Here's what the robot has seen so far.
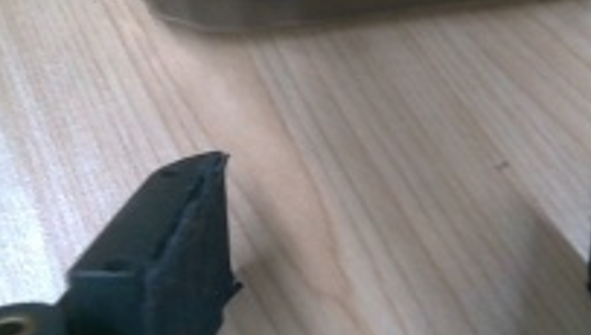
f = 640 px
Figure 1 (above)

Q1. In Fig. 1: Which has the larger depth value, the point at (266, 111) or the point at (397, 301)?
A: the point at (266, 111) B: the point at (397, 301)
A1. A

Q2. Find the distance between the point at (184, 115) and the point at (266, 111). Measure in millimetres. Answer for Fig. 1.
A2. 16mm.

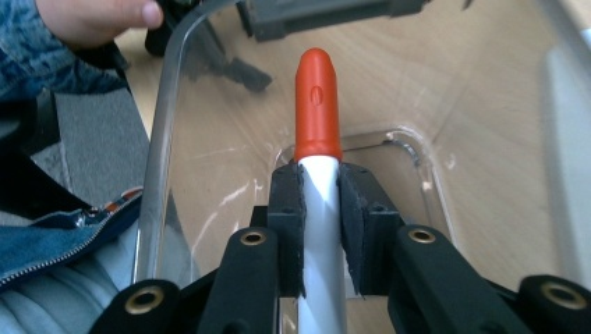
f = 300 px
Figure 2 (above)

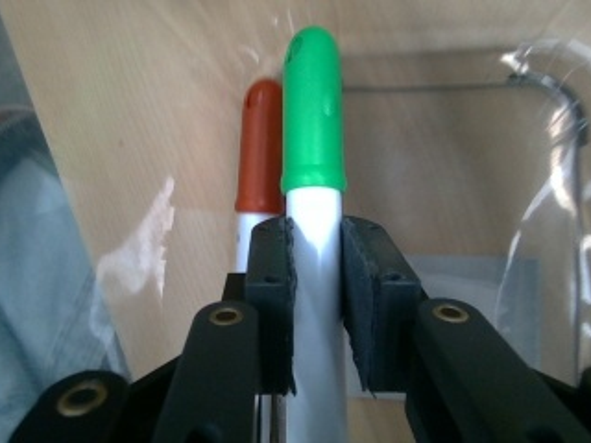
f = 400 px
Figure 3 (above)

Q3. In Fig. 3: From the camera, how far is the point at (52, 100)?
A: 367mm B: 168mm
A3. B

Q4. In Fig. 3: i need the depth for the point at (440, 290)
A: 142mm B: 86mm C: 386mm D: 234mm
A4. A

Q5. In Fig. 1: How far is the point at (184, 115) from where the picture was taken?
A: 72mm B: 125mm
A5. B

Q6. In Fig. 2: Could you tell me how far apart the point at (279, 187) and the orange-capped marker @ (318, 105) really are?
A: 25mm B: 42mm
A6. B

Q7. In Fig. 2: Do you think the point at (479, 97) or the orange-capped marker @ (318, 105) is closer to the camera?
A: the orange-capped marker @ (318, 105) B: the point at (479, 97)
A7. A

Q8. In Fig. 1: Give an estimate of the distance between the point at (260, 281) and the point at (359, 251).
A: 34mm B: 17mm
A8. B

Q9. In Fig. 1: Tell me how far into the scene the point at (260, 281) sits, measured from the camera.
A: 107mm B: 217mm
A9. A

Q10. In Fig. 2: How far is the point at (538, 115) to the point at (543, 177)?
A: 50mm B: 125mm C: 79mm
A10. A

